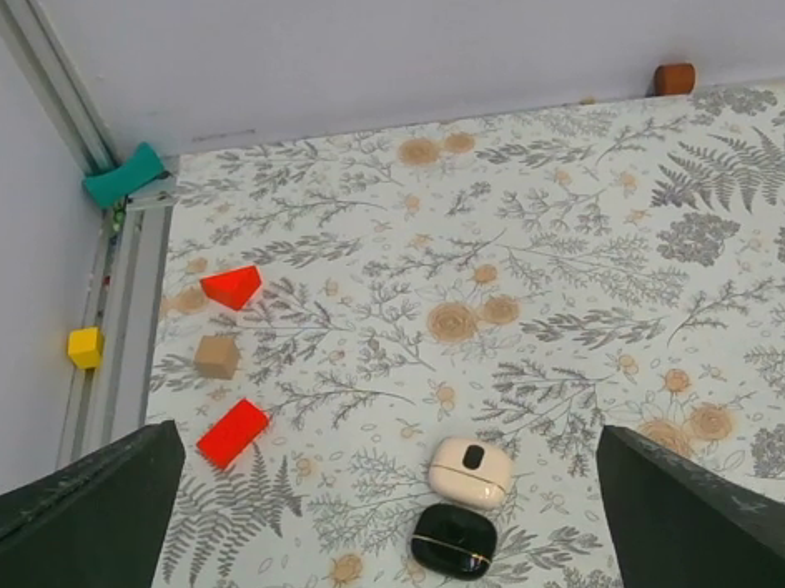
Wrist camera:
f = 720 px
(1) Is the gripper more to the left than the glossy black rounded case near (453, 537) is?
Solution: yes
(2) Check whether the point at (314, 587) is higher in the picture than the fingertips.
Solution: no
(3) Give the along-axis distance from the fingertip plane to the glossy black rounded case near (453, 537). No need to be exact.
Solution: 5 in
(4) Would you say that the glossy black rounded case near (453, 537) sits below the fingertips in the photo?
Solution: yes
